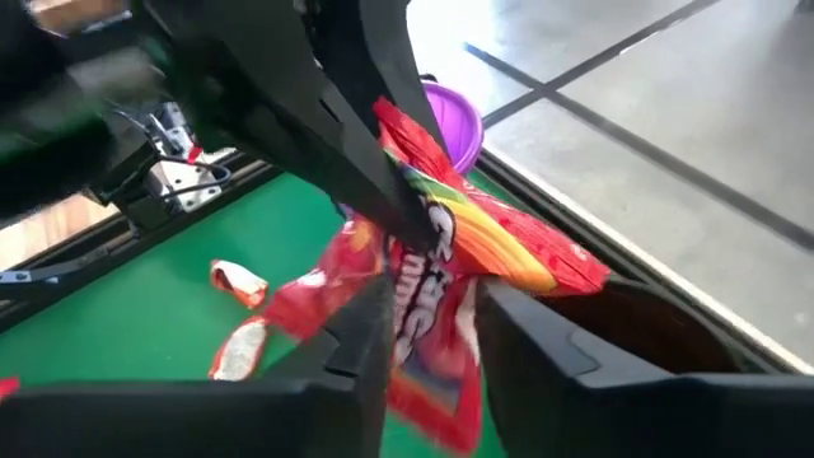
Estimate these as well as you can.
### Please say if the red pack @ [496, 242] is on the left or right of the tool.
right

